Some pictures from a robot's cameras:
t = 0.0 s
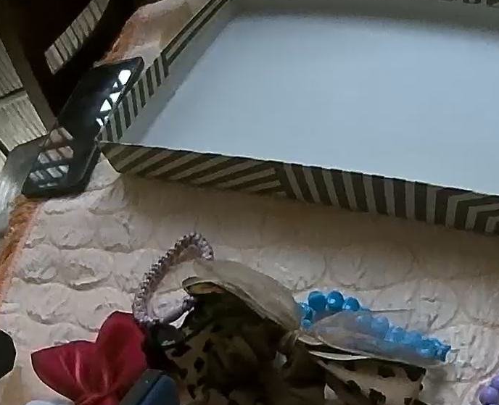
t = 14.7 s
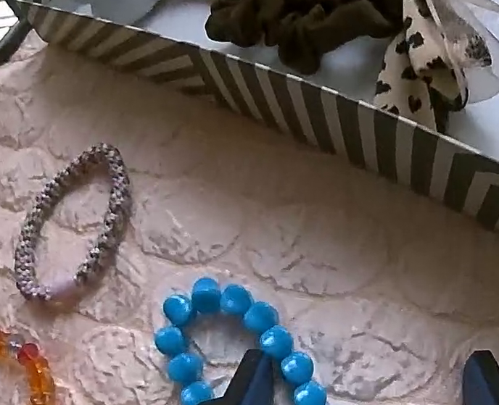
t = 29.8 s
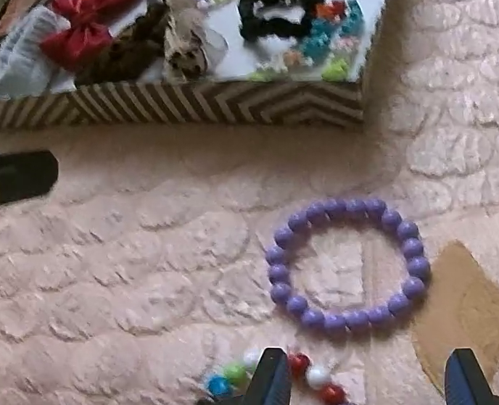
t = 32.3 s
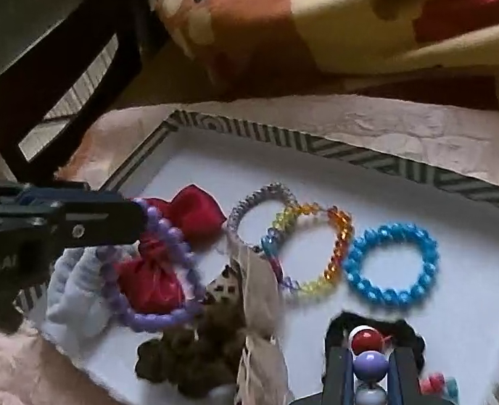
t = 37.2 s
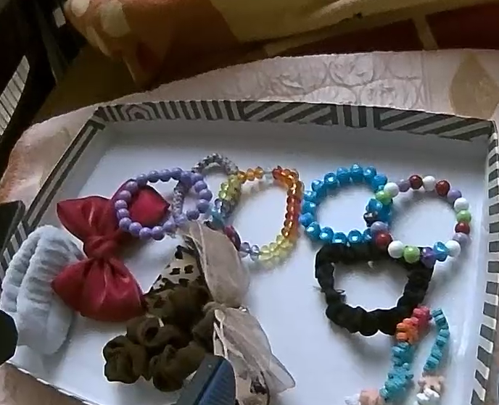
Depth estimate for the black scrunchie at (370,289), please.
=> About 240 millimeters.
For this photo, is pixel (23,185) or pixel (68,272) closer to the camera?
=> Pixel (68,272), by the look of it.
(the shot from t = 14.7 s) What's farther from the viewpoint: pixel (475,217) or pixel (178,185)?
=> It would be pixel (178,185).
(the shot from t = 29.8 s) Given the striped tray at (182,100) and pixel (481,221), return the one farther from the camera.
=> The striped tray at (182,100), it's more distant.
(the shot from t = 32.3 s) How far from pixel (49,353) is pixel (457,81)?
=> About 398 millimeters.
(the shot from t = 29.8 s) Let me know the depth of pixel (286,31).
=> The depth is 252 millimeters.
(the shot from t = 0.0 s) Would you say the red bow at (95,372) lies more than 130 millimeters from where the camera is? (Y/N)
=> Y
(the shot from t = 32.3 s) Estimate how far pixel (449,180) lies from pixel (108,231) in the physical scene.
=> Roughly 214 millimeters.
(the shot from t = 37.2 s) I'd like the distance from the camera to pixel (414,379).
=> About 201 millimeters.
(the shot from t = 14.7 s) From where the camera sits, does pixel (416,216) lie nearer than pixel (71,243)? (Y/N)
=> Y
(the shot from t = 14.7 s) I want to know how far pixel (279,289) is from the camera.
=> 130 millimeters or so.
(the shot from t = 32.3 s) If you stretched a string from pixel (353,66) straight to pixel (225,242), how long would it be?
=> ~180 millimeters
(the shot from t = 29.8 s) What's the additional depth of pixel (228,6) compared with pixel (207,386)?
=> Close to 132 millimeters.
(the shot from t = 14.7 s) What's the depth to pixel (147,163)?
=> Its depth is about 165 millimeters.
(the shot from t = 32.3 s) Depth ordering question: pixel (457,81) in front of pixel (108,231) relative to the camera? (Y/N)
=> N
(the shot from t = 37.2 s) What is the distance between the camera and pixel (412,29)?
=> Depth: 342 millimeters.
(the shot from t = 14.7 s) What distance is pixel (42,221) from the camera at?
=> Looks like 170 millimeters.
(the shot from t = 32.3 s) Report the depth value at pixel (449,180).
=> It's about 274 millimeters away.
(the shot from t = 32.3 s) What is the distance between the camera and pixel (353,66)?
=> 360 millimeters.
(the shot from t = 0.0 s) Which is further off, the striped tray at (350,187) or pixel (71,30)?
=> Pixel (71,30).
